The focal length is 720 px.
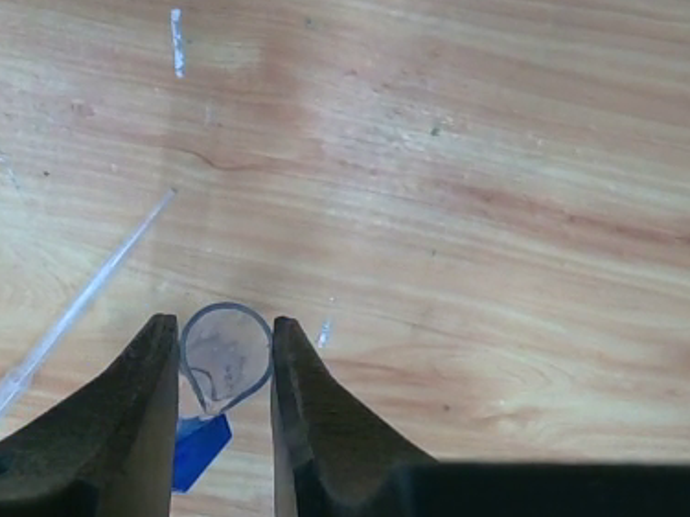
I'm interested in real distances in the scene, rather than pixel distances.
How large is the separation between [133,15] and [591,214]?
205 mm

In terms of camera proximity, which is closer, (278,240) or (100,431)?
(100,431)

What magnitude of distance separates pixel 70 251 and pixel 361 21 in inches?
6.18

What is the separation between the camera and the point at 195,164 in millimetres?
292

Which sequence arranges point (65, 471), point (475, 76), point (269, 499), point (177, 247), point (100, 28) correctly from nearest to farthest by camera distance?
1. point (269, 499)
2. point (65, 471)
3. point (100, 28)
4. point (475, 76)
5. point (177, 247)

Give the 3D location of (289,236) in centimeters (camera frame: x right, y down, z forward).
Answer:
(-2.4, -1.0, 30.9)

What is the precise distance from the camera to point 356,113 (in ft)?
0.945

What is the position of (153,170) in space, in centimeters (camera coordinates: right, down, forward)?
(-8.0, -3.7, 29.1)

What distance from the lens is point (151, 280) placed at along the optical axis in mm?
312

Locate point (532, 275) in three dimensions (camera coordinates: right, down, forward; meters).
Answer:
(0.081, 0.007, 0.325)

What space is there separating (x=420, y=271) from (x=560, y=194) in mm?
66

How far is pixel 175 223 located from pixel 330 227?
66 millimetres

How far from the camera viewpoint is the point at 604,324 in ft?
1.109

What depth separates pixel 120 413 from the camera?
9.0 cm

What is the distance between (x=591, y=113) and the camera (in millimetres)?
296

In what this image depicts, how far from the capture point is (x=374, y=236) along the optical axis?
12.27 inches

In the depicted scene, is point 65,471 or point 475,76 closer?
point 65,471

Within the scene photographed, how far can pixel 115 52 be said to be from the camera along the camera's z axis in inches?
10.63

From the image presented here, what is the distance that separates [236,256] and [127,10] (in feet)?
0.365

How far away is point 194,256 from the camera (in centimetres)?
30.9

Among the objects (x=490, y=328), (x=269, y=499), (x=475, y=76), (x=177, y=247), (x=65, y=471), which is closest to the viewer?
(x=269, y=499)

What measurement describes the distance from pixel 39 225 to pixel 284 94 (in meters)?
0.121

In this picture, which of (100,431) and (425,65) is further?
(425,65)
